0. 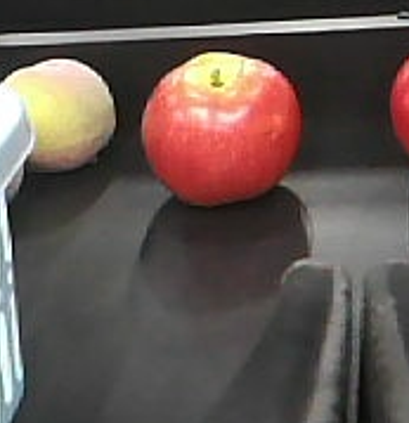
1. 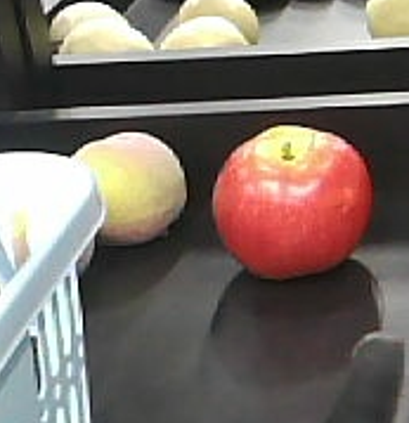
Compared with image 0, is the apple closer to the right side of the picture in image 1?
yes
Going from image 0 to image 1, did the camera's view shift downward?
no
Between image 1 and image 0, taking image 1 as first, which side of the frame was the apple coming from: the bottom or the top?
the bottom
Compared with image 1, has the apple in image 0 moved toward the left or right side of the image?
left
